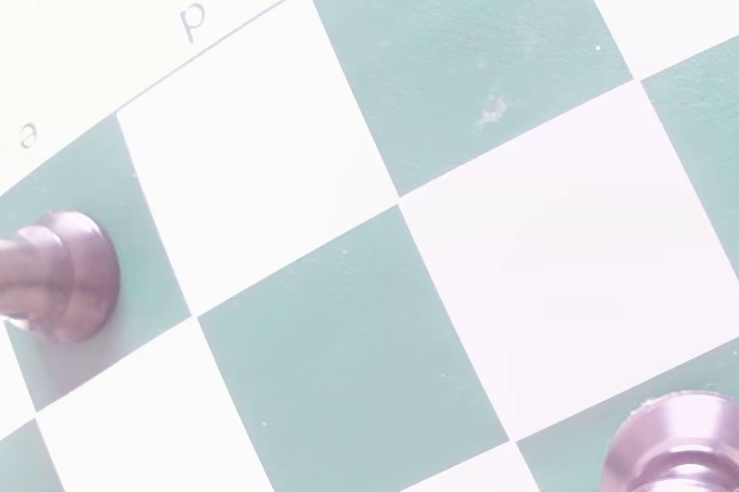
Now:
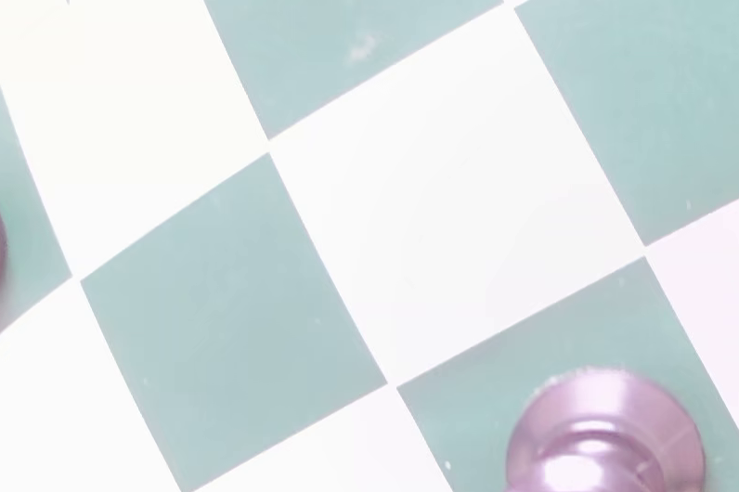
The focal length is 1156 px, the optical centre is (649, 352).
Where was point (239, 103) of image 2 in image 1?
[368, 155]
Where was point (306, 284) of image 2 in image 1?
[431, 338]
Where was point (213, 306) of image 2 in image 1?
[334, 354]
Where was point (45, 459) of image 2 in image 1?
[150, 490]
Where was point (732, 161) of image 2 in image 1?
out of view
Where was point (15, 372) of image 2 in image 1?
[122, 403]
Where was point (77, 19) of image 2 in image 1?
[201, 62]
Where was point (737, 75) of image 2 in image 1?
out of view
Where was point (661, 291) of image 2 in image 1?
out of view
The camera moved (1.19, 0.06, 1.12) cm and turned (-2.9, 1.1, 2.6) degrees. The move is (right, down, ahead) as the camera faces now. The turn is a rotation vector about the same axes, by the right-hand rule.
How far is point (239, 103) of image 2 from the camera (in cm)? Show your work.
Match in image 1: (368, 155)
Lens distortion: too large to triangulate
Depth by eye ≈ 14.7 cm
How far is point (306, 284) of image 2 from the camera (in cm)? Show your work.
Match in image 1: (431, 338)
Lens distortion: too large to triangulate
Depth by eye ≈ 14.9 cm
